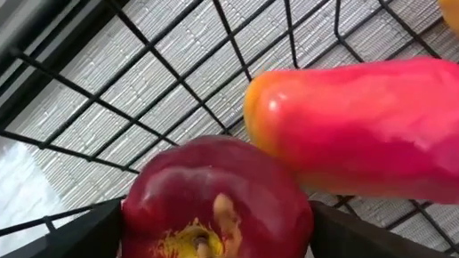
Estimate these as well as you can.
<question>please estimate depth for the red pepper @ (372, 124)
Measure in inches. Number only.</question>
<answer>4.1</answer>
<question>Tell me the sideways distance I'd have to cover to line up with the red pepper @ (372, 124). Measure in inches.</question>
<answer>2.3 to the right</answer>
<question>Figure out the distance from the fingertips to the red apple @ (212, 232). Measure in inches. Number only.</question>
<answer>1.0</answer>
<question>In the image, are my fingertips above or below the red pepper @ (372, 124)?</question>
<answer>below</answer>
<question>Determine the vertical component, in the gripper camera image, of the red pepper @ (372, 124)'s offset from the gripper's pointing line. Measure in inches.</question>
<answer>1.3 up</answer>
